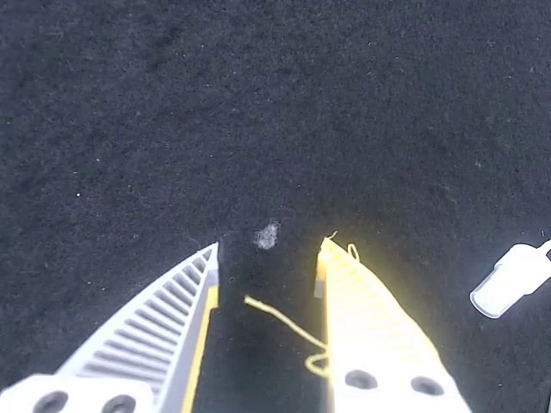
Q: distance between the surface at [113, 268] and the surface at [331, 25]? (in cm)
Around 14.5 cm.
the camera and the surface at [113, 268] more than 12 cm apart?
Yes.
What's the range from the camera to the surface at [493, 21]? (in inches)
The depth is 8.8 in.
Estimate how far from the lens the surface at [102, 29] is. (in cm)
About 15.1 cm from the camera.
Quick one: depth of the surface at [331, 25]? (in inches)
Maybe 7.3 in.
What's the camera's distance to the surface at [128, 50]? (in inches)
6.1 in, roughly.
